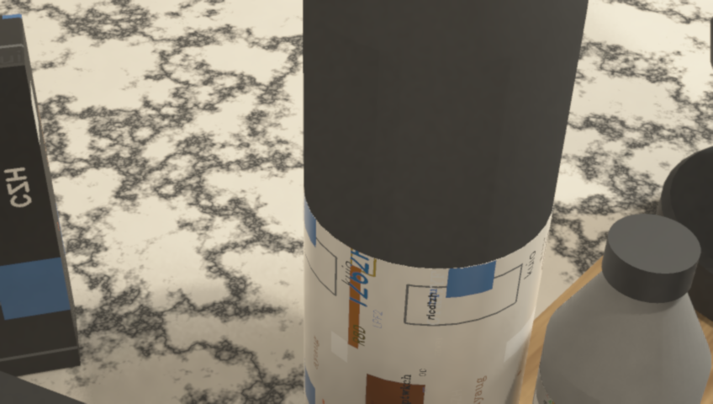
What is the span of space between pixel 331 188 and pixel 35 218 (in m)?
0.170

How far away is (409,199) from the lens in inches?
13.40

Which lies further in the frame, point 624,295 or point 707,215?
point 707,215

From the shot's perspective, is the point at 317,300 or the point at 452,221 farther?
the point at 317,300

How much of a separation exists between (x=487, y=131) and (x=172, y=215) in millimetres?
326

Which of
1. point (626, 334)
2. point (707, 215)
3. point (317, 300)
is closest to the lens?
point (626, 334)

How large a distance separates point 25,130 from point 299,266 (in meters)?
0.189

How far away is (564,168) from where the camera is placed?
0.662m

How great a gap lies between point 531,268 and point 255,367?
194 millimetres

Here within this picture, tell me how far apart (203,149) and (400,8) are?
375mm

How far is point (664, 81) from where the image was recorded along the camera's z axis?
74.2cm

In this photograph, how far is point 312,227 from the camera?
1.247 feet

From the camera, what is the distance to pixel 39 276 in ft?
1.602

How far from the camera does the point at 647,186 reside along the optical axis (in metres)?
0.651

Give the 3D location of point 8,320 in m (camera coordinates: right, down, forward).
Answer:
(-0.156, 0.053, 0.499)

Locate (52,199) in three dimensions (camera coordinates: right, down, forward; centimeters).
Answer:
(-13.3, -0.1, 48.6)

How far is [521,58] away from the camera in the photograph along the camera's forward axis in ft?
1.027

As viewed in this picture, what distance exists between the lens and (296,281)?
579mm

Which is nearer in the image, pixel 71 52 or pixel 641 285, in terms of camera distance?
pixel 641 285

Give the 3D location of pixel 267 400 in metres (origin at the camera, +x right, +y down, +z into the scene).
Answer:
(-0.041, 0.092, 0.515)

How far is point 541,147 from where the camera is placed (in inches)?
13.46

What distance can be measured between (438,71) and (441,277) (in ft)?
0.255

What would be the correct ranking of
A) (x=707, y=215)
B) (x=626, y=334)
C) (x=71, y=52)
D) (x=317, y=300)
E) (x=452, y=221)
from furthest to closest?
1. (x=71, y=52)
2. (x=707, y=215)
3. (x=317, y=300)
4. (x=626, y=334)
5. (x=452, y=221)
